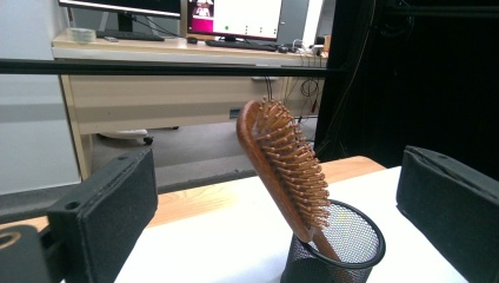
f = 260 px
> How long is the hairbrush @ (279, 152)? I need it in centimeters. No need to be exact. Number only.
12
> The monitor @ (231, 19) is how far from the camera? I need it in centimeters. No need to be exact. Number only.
160
